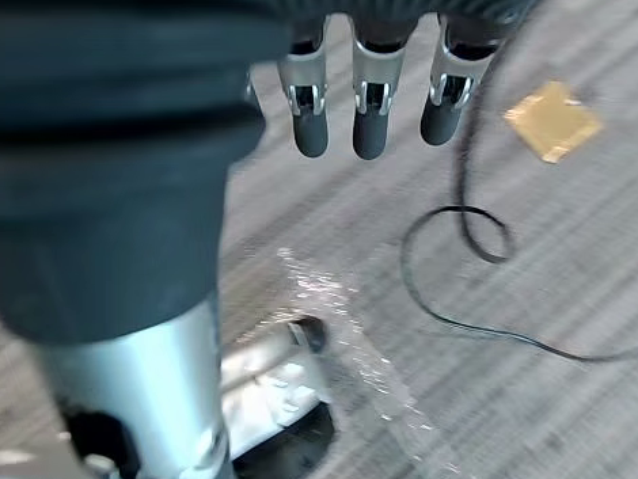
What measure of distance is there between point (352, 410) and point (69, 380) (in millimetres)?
548

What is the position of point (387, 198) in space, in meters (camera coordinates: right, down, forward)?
(0.120, -0.071, 0.712)

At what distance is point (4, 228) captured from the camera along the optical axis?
101mm

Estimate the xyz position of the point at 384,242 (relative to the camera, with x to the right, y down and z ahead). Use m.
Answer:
(0.113, 0.005, 0.692)

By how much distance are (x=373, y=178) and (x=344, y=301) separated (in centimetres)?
22.5

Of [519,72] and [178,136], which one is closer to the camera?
[178,136]

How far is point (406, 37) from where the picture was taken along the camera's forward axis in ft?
0.489

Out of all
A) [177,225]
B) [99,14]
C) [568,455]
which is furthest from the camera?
[568,455]

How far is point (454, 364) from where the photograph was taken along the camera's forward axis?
0.633m

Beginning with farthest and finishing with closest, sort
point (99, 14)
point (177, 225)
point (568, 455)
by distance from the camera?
1. point (568, 455)
2. point (177, 225)
3. point (99, 14)

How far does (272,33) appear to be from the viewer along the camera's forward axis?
0.071 metres

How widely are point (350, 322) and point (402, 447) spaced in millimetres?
202

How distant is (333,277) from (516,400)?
347 millimetres

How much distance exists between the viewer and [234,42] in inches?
2.71

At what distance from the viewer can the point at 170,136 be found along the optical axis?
0.247 ft

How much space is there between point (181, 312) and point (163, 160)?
7.4 cm

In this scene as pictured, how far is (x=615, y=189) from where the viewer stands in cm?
69.7

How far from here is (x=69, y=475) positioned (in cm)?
21.2

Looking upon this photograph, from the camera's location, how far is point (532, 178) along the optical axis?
0.710 metres

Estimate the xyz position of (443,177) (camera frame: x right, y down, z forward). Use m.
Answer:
(0.221, -0.111, 0.719)

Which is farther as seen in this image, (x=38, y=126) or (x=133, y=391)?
(x=133, y=391)

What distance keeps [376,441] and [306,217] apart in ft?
1.233

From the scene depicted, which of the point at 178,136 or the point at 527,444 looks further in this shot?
the point at 527,444
